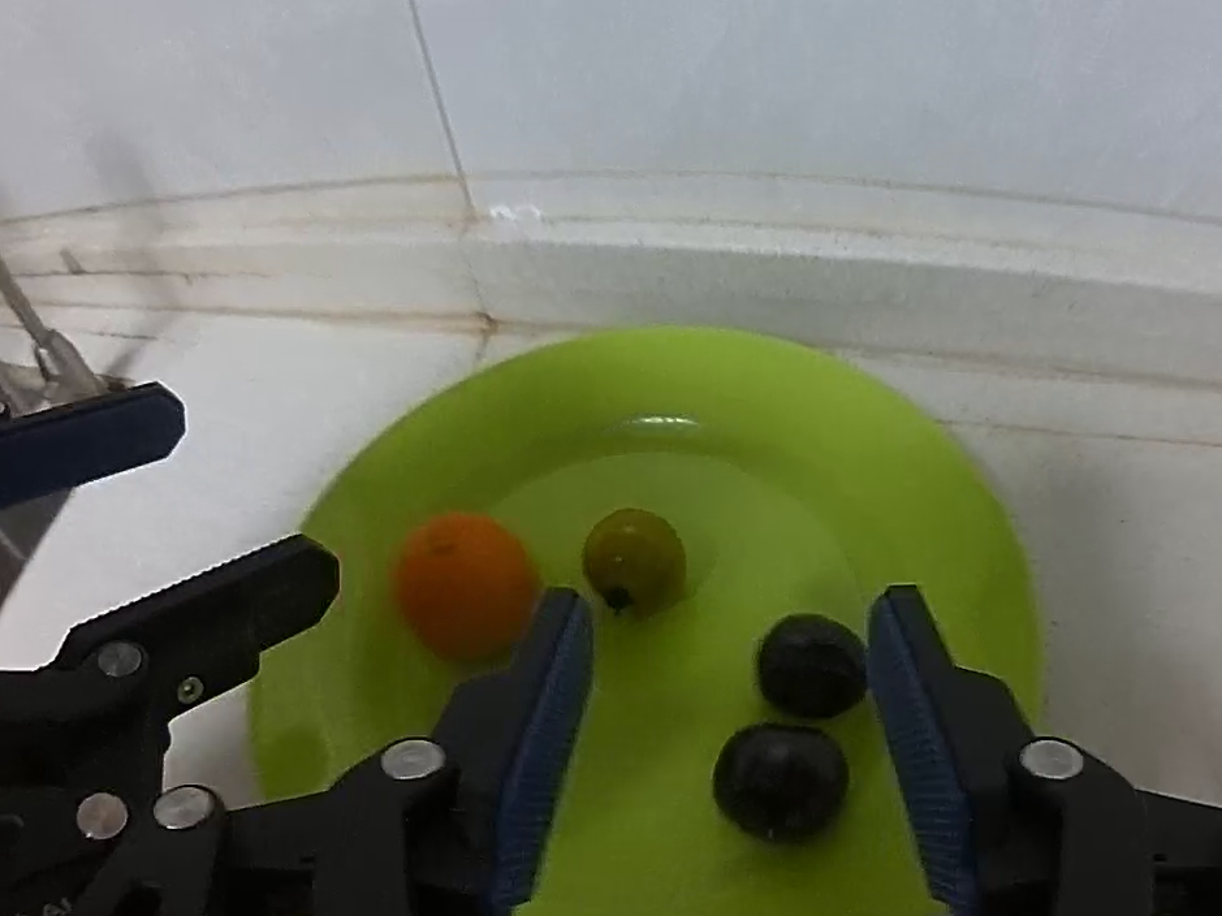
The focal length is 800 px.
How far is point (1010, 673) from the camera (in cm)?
18.0
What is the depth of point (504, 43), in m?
0.24
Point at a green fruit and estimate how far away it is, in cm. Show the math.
Position in the image: (635, 562)
Edge pixels: (605, 518), (664, 607)
Apparent size = √((664 − 605)² + (607 − 518)²) = 107 px
True size ≈ 2.8 cm
Depth = focal length × true size / apparent size = 800 × 2.8 / 107 = 20.9 cm
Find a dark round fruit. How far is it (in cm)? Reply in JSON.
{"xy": [780, 780], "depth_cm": 15.8}
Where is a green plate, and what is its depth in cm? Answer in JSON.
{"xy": [808, 485], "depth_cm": 23.9}
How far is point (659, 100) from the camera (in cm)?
25.0
